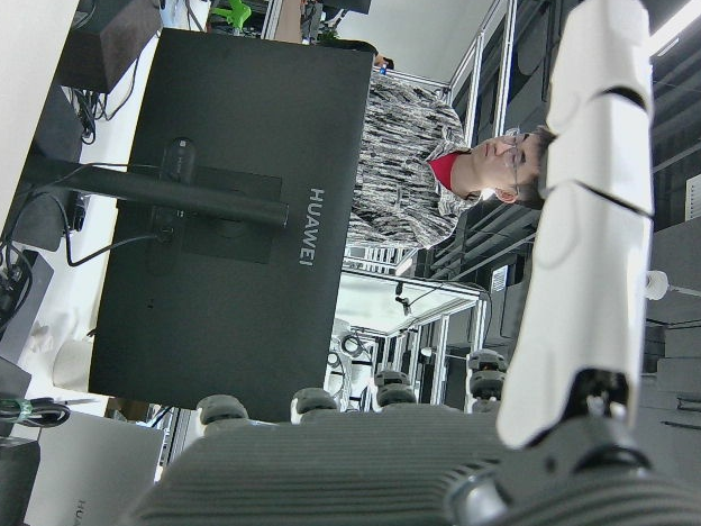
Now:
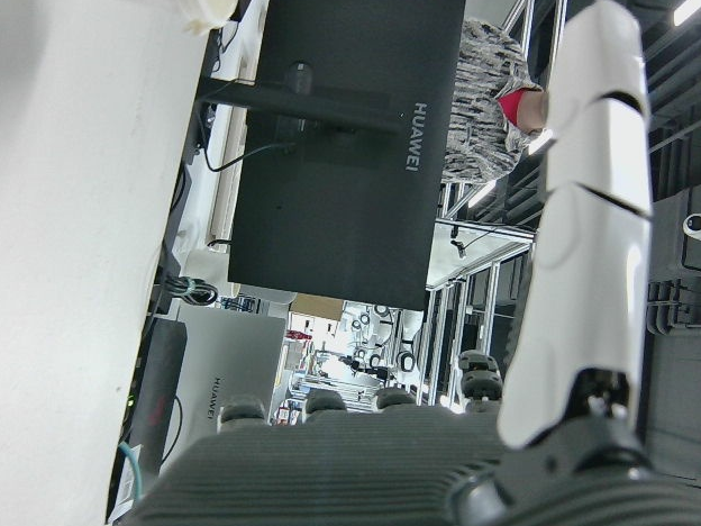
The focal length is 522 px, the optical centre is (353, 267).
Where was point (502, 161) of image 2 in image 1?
[437, 225]
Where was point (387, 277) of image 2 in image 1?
[275, 388]
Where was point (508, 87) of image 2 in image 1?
[439, 149]
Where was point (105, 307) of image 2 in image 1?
out of view
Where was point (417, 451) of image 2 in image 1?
on the gripper
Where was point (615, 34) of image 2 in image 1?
moved
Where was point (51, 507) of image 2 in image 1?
out of view
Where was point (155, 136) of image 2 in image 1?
out of view
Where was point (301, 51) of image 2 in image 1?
[183, 126]
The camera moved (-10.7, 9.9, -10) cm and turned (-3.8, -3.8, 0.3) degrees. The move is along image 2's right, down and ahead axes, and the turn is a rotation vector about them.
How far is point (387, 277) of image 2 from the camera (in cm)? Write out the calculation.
In image 1: (275, 388)
Lens distortion: small
Corrected for the turn = (275, 388) rotated by (3.8, 3.8, -0.3) degrees = (311, 352)
Parallax in x = 311 - 387 = -76 px
Pixels from centre = 311 - 353 = -42 px
Depth = (focal length * move right - pixels from centre * move ahead) / parallax = (522 * (-10.7) - (-42) * (-10)) / (-76) = (-5585.4 - 420) / (-76) = -6005.4 / (-76) = 79.0 cm
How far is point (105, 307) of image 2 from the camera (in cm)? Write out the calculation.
In image 1: out of view, so can't triangulate
Estimated depth: about 47.7 cm
